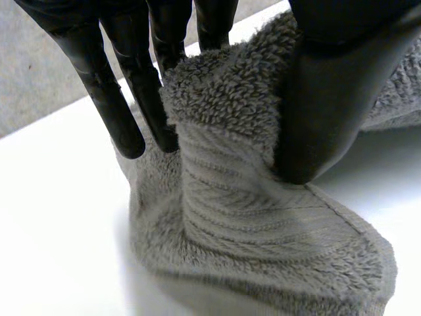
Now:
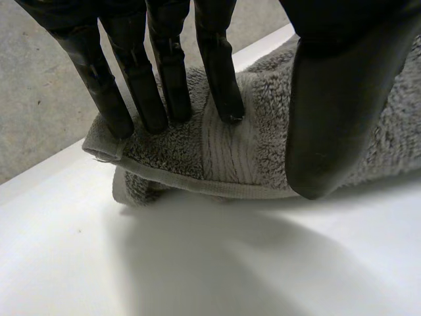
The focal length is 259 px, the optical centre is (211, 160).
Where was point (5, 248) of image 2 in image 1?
[7, 191]
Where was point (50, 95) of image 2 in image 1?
[41, 61]
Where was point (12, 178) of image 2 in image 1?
[5, 135]
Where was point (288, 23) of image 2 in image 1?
[276, 3]
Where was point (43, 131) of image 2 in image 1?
[34, 95]
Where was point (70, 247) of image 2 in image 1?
[58, 192]
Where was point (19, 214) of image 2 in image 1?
[16, 167]
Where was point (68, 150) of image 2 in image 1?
[58, 114]
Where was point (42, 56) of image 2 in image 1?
[32, 22]
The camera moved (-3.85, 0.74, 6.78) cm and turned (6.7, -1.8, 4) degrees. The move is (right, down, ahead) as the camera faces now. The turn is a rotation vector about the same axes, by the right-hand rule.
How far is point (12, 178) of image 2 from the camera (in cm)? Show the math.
In image 1: (5, 135)
Lens distortion: small
Without the rotation = (5, 135) rotated by (-6.7, 1.8, -4) degrees = (18, 179)
Shift in x = 18 - 12 = 6 px, too small to triangulate
Depth ≈ 49.5 cm
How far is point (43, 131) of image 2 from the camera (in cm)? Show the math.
In image 1: (34, 95)
Lens distortion: small
Without the rotation = (34, 95) rotated by (-6.7, 1.8, -4) degrees = (46, 139)
Shift in y = 139 - 131 = 8 px, too small to triangulate
Depth ≈ 51.0 cm
